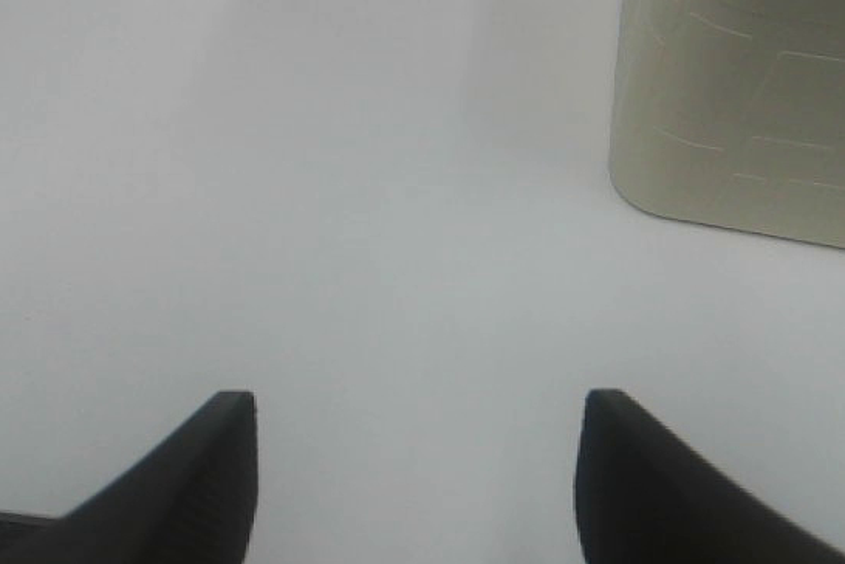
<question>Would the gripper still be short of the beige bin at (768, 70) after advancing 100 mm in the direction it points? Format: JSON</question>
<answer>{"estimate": true}</answer>
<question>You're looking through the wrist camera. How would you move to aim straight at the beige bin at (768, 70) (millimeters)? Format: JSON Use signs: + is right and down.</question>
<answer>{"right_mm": 143, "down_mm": -27}</answer>
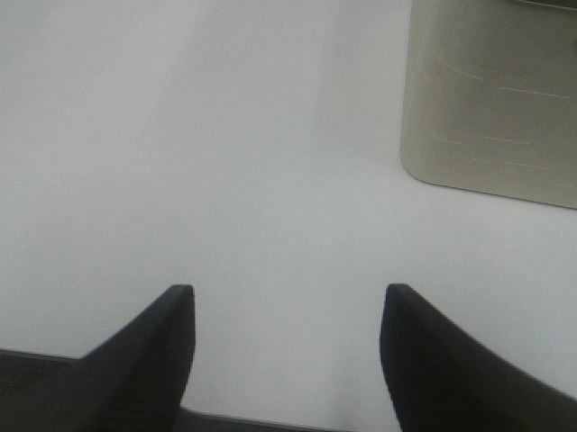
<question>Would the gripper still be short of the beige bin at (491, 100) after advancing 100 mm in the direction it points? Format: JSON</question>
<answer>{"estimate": true}</answer>
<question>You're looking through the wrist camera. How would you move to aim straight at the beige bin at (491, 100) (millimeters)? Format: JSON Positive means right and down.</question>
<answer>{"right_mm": 143, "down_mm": -25}</answer>
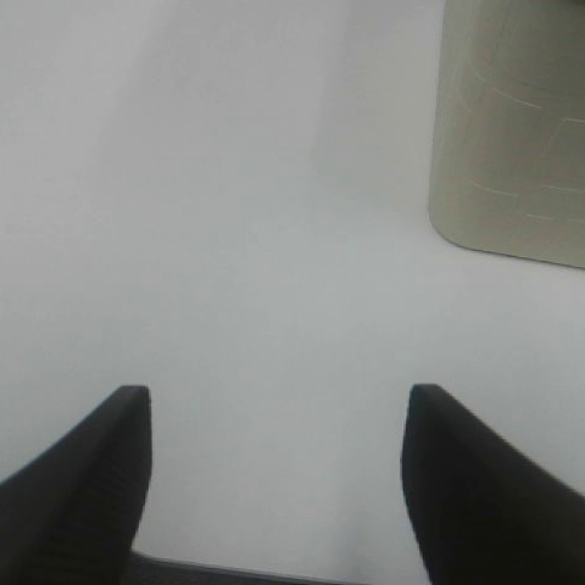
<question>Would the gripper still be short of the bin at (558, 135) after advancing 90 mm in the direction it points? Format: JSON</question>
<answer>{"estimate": true}</answer>
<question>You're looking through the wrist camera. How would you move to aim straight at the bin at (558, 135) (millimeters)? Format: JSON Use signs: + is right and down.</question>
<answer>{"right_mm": 146, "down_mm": -26}</answer>
